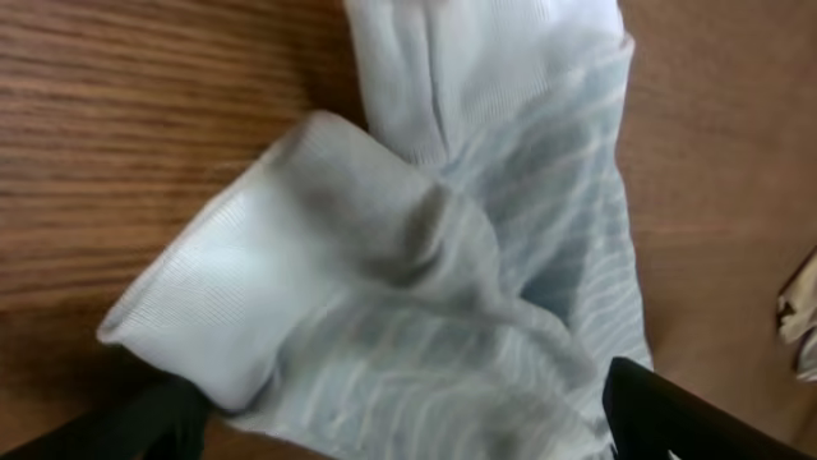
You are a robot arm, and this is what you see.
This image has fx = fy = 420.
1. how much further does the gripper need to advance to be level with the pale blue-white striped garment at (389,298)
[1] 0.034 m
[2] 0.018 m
2
